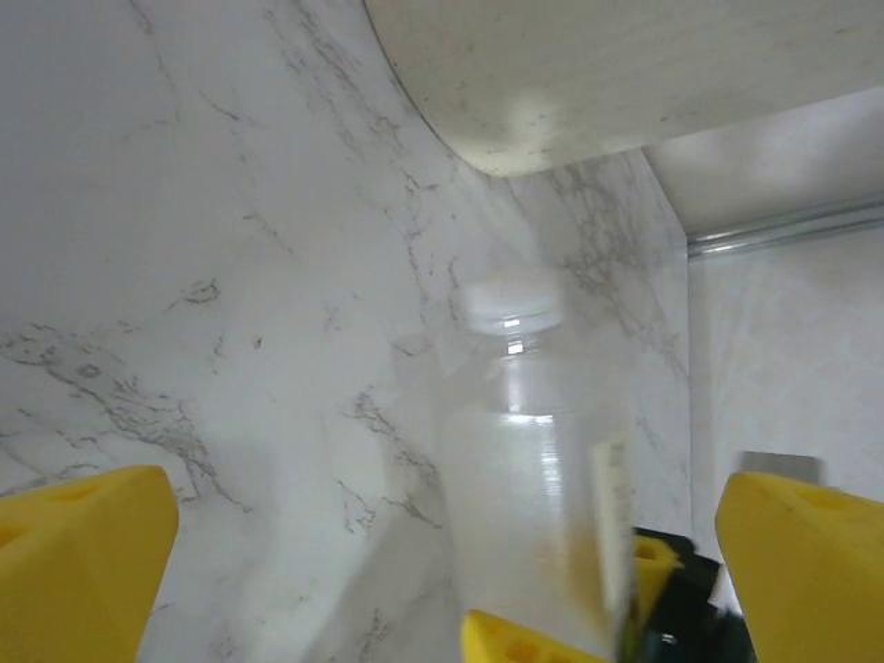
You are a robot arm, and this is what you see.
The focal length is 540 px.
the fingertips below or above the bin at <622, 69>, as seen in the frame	below
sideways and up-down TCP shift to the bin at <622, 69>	right by 0.078 m / up by 0.055 m
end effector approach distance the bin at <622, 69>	0.202 m
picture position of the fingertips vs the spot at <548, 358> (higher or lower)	lower
